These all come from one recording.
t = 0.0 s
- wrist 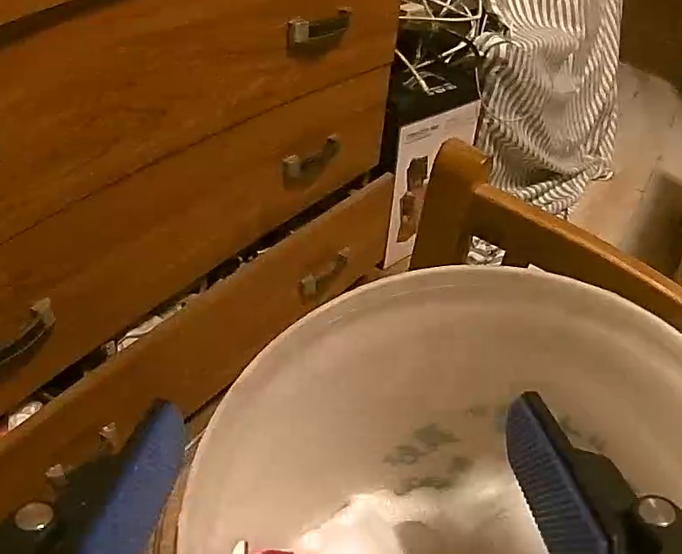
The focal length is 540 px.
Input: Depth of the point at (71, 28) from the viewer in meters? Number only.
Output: 0.333
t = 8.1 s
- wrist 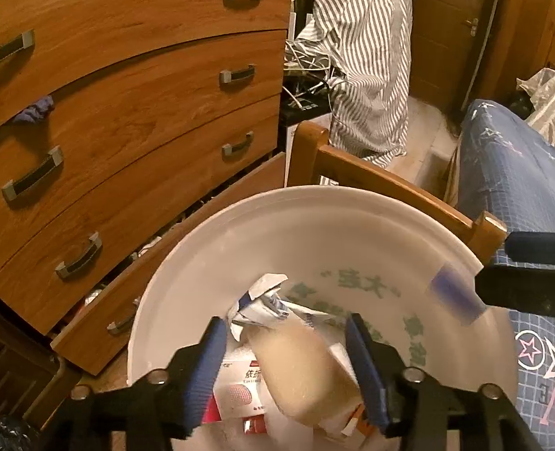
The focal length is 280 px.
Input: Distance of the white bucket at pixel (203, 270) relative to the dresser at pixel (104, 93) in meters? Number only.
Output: 0.318
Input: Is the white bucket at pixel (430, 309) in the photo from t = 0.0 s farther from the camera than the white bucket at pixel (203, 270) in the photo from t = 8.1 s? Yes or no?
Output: Yes.
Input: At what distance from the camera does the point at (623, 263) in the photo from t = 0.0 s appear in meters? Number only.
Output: 0.272
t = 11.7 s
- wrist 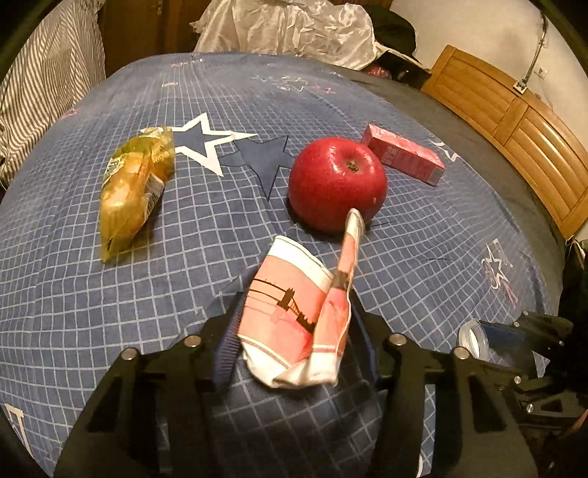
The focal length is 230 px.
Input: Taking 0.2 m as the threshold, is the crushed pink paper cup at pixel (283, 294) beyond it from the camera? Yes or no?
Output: No.
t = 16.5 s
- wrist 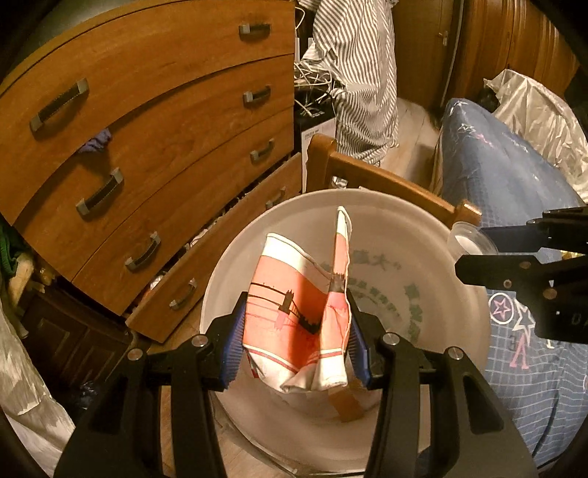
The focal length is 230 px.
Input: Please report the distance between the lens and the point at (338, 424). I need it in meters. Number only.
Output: 0.192
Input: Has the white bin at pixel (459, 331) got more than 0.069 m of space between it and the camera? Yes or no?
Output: Yes.
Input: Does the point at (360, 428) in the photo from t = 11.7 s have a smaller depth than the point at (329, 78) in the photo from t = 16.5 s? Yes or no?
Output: Yes.
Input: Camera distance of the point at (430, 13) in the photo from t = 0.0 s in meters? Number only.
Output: 0.759
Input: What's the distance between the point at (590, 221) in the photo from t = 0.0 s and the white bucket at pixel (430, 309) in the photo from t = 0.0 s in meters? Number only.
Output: 1.092
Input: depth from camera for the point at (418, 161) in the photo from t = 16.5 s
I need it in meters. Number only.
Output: 1.153
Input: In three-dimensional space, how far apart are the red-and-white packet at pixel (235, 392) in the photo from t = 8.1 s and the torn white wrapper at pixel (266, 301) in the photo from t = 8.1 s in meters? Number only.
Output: 0.085
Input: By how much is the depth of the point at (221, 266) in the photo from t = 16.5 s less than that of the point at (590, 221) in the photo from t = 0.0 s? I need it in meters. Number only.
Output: 1.012
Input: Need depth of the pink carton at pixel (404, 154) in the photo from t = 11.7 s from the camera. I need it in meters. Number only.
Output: 0.265
